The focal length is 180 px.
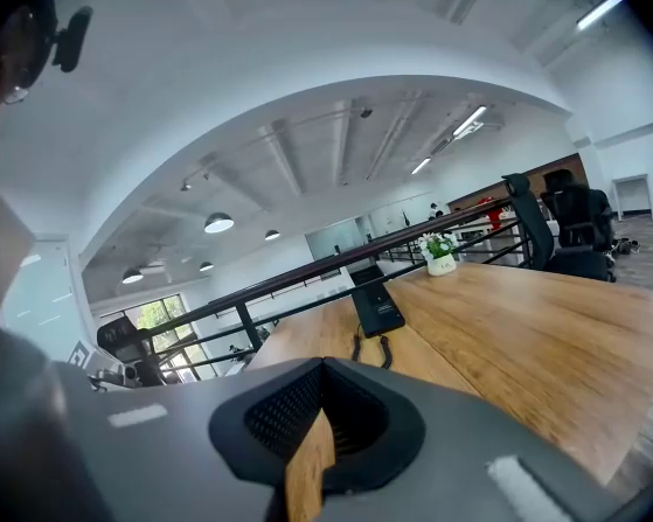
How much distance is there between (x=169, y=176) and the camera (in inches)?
45.97

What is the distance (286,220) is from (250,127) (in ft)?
16.295

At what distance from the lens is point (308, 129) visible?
3.238 m

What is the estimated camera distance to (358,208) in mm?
6172

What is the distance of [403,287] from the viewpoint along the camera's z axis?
752 mm

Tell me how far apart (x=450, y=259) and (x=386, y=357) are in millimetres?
583

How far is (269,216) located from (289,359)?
236.72 inches

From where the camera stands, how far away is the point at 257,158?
356.9 centimetres

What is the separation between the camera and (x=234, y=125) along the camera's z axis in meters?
1.043

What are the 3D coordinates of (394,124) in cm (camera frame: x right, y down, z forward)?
(157.5, -321.7, 347.6)

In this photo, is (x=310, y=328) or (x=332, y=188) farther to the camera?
(x=332, y=188)

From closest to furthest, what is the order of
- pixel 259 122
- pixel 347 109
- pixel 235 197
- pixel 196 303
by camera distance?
pixel 259 122 → pixel 347 109 → pixel 235 197 → pixel 196 303

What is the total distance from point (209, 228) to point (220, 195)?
1.896 metres

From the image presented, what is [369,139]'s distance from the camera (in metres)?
4.000

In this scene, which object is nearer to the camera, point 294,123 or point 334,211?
point 294,123

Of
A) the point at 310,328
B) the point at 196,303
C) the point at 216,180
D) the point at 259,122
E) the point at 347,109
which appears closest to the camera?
the point at 310,328

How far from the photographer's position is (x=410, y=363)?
11.97 inches

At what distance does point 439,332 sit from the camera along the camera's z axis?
35.9 centimetres

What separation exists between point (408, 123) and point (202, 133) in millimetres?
4321

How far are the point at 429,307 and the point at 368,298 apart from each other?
0.639 feet

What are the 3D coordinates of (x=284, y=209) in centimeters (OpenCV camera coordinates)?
(-145.1, -179.4, 597.2)

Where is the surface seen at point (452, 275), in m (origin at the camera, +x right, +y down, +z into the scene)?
(0.532, 0.053, 0.657)

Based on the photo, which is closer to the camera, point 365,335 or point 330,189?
point 365,335
